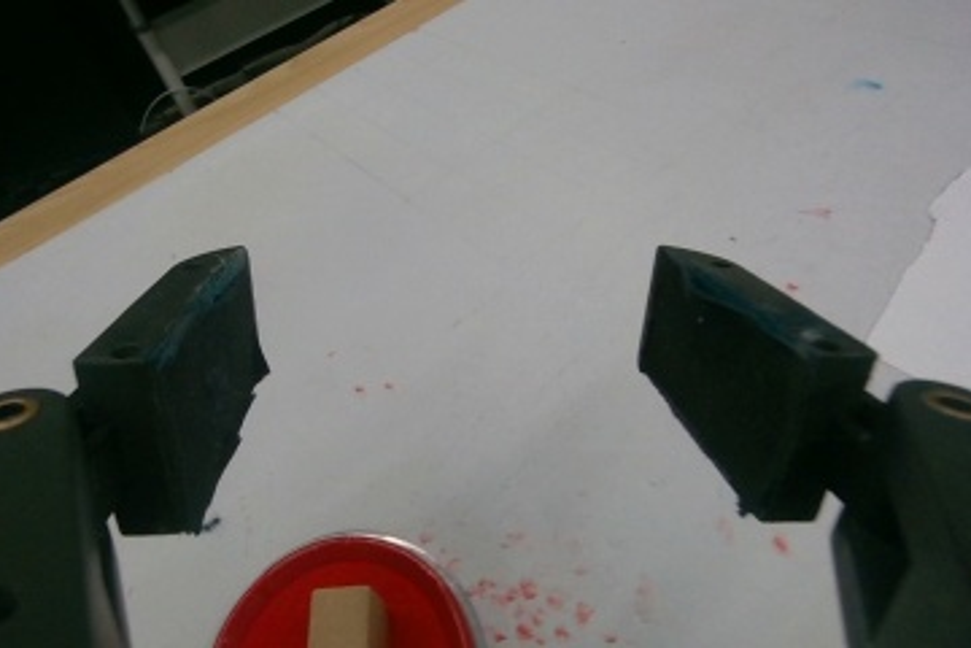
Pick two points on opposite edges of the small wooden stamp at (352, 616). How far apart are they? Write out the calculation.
Real span ≈ 2.0 cm
Opposite edges: (311, 616), (387, 616)
Span in the image = 387 - 311 = 76 px
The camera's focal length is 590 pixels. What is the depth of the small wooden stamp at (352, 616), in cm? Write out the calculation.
Depth = focal length · real span / span in the image = 590 · 2.0 / 76 = 15.5 cm
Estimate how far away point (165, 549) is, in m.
0.20
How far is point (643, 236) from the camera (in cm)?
24.9
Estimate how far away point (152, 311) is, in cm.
8.5
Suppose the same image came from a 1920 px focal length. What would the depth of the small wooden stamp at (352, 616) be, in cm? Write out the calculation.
Depth = focal length · real span / span in the image = 1920 · 2.0 / 76 = 50.5 cm
